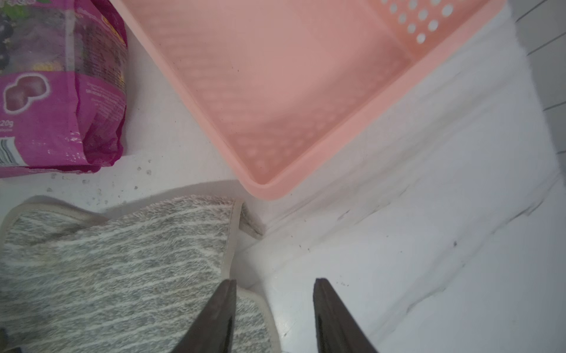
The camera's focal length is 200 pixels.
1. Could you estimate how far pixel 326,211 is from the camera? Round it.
Roughly 21 centimetres.
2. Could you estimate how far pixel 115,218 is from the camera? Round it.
Roughly 19 centimetres.
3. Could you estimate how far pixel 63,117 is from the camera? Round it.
Roughly 15 centimetres.
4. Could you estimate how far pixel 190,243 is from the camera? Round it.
Roughly 19 centimetres.
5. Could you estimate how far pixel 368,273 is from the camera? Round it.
Roughly 20 centimetres.
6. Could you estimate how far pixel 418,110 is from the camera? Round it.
Roughly 23 centimetres.
